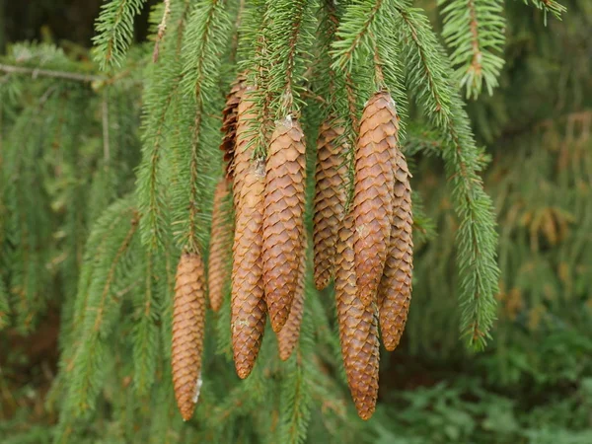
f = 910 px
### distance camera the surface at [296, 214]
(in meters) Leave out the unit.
0.531

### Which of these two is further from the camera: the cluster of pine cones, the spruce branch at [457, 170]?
spruce branch

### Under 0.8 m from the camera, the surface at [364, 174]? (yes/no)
yes

